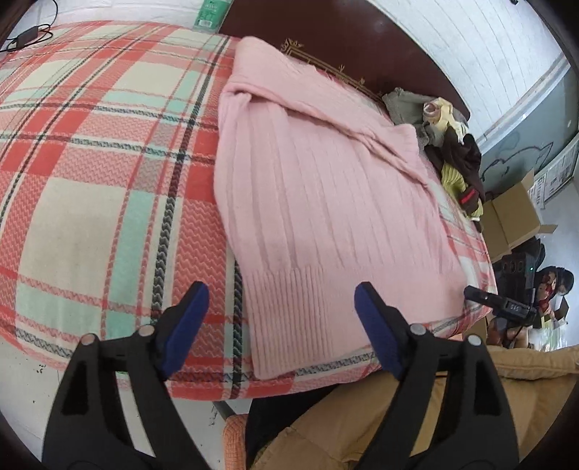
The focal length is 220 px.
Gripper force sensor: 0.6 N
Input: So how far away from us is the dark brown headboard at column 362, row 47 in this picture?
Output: 39.3 cm.
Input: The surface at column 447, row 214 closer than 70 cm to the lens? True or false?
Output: True.
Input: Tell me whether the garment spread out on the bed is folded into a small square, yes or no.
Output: No, it is laid out open.
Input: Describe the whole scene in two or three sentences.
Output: A pink long-sleeved garment is spread out on a bed with a plaid cover in red, pale green and white. Behind it is a dark brown headboard, and to the right are a heap of clothes and an open cardboard box. Black gripper fingers reach in from the bottom of the view.
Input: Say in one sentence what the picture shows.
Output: The picture shows a wide-angle view of a pink garment laid out on a plaid-covered bed, with black gripper fingers in the foreground.
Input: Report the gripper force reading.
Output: The gripper force reading is 0.6 N.
